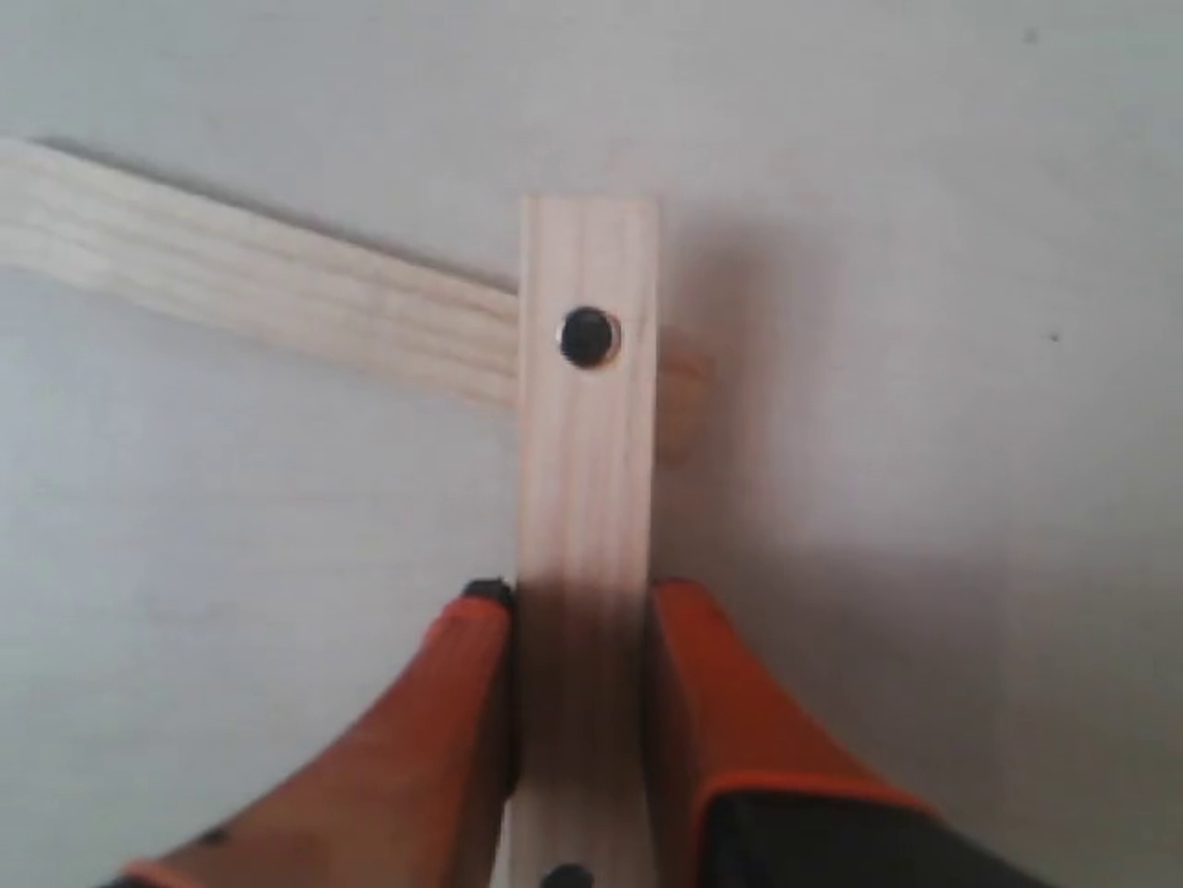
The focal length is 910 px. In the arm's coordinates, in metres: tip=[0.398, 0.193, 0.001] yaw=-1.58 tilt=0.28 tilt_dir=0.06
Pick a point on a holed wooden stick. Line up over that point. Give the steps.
Holed wooden stick: at (588, 426)
Going straight down, the gripper lands at: (585, 607)
Error right in the picture ≈ 0.000 m
Error up in the picture ≈ 0.031 m
Picture right, in the arm's axes = (cos(yaw), sin(yaw)) = (cos(-1.58), sin(-1.58)) = (-0.009, -1.000)
Picture up, in the arm's axes = (-sin(yaw), cos(yaw)) = (1.000, -0.009)
Move = error right × picture right + error up × picture up = 0.000 × (-0.009, -1.000) + 0.031 × (1.000, -0.009) = (0.031, 0.000) m
Goal = tip + move = (0.398, 0.193) + (0.031, 0.000) = (0.429, 0.193) m
Length of the move = √(0.031² + 0.000²) = 0.031 m
Already lined up (within 0.02 m)? 0.031 ≥ 0.02, so no
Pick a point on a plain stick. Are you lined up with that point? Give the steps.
Plain stick: at (261, 278)
Going straight down, the gripper lands at: (585, 607)
Error right in the picture ≈ -0.046 m
Error up in the picture ≈ 0.049 m
Picture right, in the arm's axes = (cos(yaw), sin(yaw)) = (cos(-1.58), sin(-1.58)) = (-0.009, -1.000)
Picture up, in the arm's axes = (-sin(yaw), cos(yaw)) = (1.000, -0.009)
Move = error right × picture right + error up × picture up = -0.046 × (-0.009, -1.000) + 0.049 × (1.000, -0.009) = (0.049, 0.046) m
Goal = tip + move = (0.398, 0.193) + (0.049, 0.046) = (0.447, 0.239) m
Length of the move = √(0.049² + 0.046²) = 0.067 m
Lined up (within 0.02 m)? 0.067 ≥ 0.02, so no
